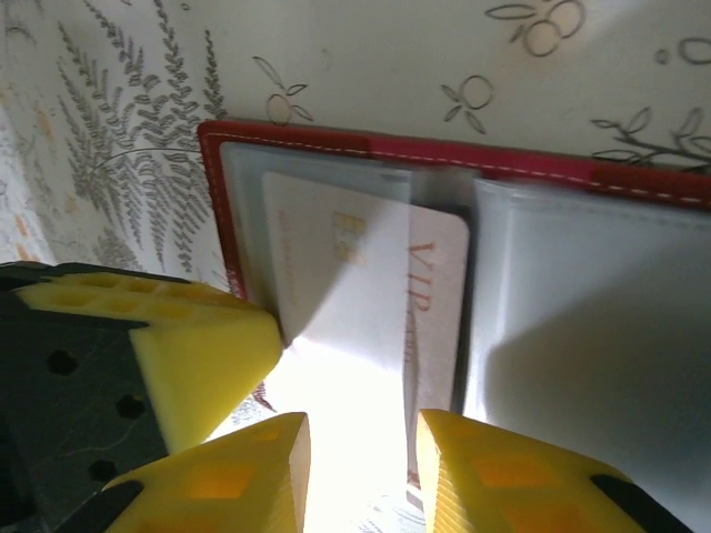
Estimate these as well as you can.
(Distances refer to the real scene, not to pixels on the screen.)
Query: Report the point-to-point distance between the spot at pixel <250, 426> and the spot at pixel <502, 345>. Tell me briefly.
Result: Approximately 5.2cm.
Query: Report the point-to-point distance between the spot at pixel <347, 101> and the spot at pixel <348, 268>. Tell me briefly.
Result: Approximately 3.7cm.
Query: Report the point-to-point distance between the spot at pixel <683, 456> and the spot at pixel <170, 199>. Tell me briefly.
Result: Approximately 16.4cm.
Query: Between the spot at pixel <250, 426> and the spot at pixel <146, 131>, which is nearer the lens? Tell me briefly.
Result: Looks like the spot at pixel <250, 426>.
